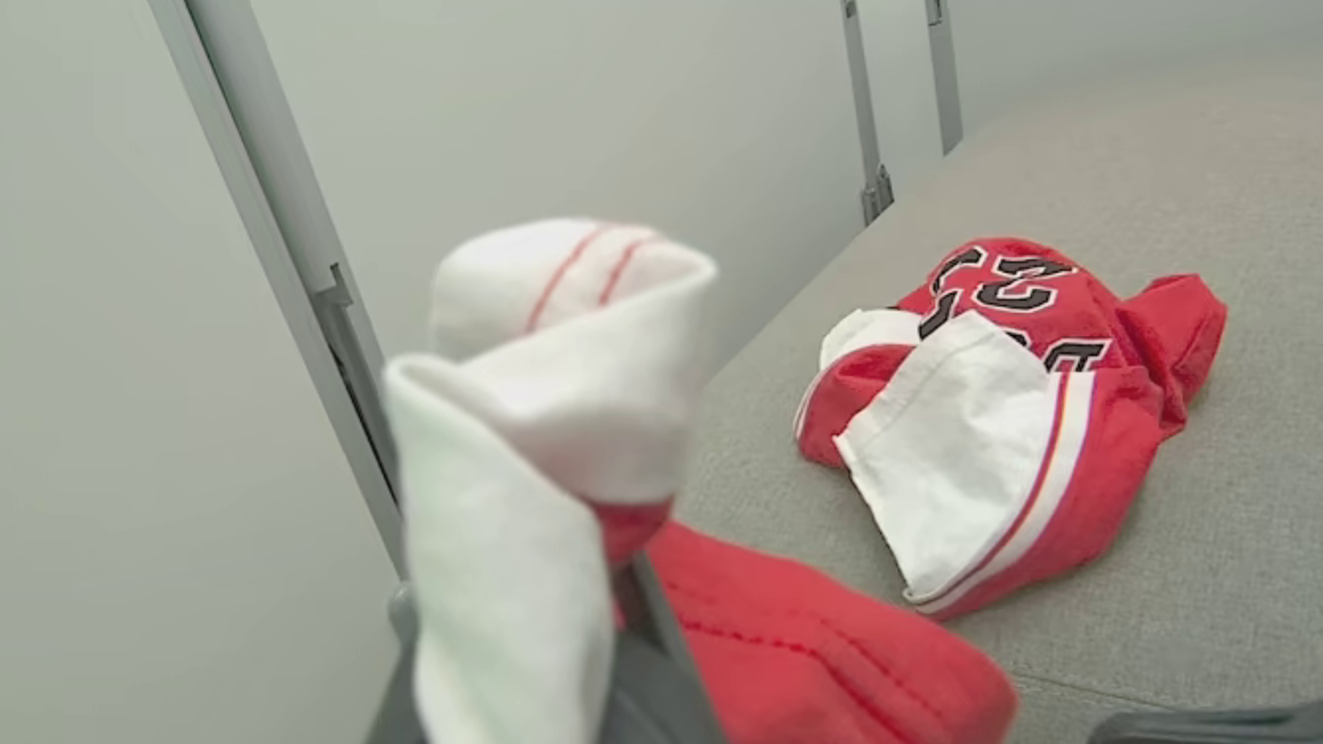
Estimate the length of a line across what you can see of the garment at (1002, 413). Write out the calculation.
Actual size ≈ 20.6 cm
Edges: (870, 510), (1193, 275)
Size in pixels = sqrt((1193 - 870)^2 + (510 - 275)^2) = 399 px
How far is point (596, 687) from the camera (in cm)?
7.1
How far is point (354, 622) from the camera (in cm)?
77.6
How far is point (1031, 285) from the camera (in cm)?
49.7
